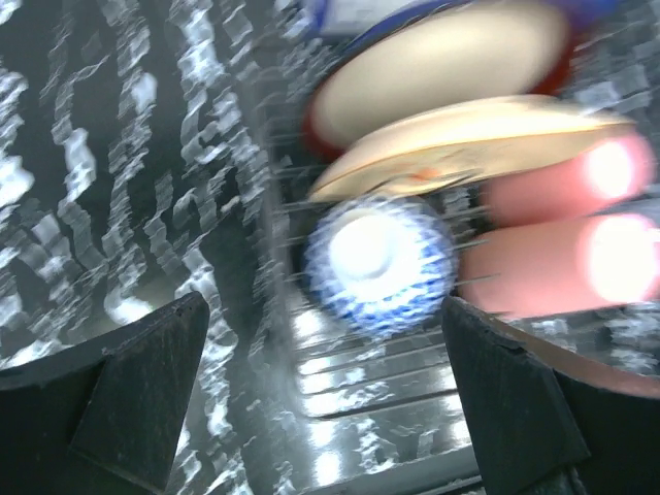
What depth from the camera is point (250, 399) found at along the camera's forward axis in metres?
0.343

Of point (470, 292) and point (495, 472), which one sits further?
point (470, 292)

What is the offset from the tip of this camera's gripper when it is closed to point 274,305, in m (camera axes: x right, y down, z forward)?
(-0.048, 0.029, 0.208)

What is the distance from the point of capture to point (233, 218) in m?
0.357

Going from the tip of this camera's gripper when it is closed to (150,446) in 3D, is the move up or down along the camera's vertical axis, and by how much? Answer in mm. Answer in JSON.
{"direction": "down", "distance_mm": 30}

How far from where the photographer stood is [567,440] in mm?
73

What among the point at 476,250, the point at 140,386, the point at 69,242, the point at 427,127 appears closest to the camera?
the point at 140,386

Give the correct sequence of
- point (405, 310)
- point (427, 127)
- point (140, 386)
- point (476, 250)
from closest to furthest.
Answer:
point (140, 386) → point (427, 127) → point (405, 310) → point (476, 250)

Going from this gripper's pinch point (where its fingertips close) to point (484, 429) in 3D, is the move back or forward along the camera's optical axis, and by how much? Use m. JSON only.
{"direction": "back", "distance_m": 0.039}

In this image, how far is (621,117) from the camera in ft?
1.589

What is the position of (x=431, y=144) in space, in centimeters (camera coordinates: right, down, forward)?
(4.9, -5.3, 19.8)

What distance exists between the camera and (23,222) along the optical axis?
31.5cm

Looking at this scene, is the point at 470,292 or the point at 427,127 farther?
the point at 470,292

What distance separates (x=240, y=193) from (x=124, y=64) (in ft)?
0.492

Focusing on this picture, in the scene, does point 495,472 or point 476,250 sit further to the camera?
point 476,250

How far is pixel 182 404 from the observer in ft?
0.404

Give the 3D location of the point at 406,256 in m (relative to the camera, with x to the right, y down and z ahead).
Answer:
(0.052, 0.003, 0.280)

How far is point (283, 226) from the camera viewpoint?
36.7 cm

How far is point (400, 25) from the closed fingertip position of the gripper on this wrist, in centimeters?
15.4

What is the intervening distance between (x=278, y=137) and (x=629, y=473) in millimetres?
357

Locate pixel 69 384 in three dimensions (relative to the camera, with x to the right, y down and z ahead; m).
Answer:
(-0.045, 0.023, 0.069)

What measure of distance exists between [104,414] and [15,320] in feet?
0.992

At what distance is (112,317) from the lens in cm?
32.4

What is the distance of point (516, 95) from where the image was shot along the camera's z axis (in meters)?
0.318

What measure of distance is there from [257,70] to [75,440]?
1.210ft

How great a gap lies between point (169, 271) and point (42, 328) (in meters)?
0.103

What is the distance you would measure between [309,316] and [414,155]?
20.1 centimetres
